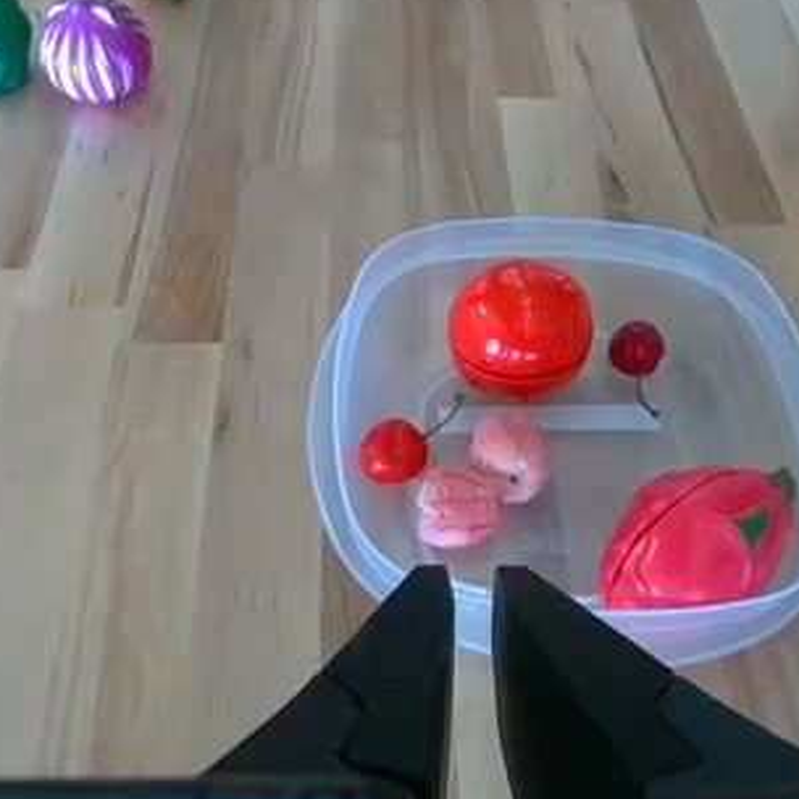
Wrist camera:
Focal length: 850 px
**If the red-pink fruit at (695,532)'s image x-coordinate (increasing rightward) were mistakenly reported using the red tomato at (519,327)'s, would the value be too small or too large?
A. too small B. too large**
A

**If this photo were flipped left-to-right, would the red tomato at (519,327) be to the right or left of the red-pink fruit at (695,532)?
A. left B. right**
B

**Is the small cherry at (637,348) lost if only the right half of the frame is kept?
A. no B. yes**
A

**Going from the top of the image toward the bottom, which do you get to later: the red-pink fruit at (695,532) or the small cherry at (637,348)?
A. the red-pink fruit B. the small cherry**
A

